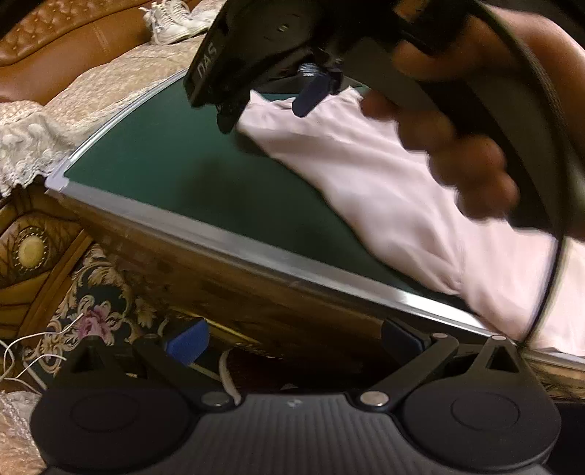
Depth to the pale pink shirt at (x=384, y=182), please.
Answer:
approx. 217 mm
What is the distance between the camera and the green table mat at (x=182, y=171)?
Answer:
approx. 220 mm
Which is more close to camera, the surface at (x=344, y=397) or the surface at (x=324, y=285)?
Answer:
the surface at (x=344, y=397)
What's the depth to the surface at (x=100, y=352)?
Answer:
approx. 72 mm
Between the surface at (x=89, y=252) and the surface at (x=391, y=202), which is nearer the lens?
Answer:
the surface at (x=391, y=202)
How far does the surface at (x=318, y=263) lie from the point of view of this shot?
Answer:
approx. 179 mm
